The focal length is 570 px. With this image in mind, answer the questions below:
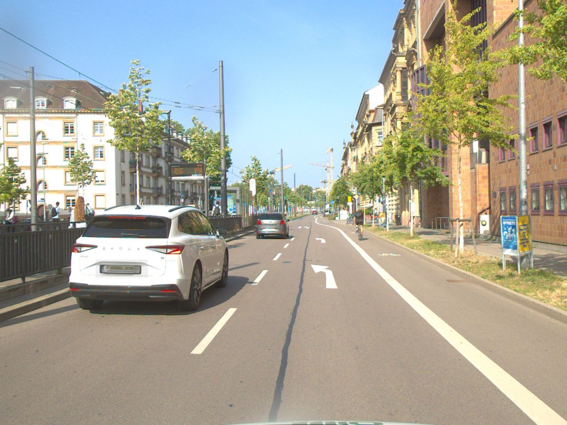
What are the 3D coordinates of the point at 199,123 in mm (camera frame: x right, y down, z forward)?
(-4373, -4443, 30102)

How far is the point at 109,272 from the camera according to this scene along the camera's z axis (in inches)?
303

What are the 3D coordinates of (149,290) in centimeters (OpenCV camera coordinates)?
(-175, 97, 758)

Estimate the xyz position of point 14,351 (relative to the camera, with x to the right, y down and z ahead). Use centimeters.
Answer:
(-305, 151, 664)

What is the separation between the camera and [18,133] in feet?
255

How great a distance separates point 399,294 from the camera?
10.9 m

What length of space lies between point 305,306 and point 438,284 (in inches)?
163

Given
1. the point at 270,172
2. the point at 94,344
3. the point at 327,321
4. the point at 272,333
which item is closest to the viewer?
the point at 94,344

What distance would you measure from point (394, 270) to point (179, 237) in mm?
8277

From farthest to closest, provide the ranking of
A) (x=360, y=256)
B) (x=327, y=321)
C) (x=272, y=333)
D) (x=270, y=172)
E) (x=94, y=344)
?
(x=270, y=172) → (x=360, y=256) → (x=327, y=321) → (x=272, y=333) → (x=94, y=344)

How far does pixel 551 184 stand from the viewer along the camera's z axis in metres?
18.1

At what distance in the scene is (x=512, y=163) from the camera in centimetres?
2184

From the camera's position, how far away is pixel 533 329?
755cm

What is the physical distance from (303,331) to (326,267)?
8.31 metres

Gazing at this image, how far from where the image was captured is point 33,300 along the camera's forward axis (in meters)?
9.25

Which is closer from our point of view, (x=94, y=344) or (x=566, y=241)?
(x=94, y=344)

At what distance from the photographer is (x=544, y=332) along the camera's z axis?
7.40m

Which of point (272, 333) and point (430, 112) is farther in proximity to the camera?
point (430, 112)

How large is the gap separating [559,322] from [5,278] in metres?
8.46

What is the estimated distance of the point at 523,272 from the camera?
12700 mm

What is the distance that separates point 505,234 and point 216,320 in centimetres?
818

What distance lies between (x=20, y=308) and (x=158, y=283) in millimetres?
2526

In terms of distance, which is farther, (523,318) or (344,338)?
(523,318)
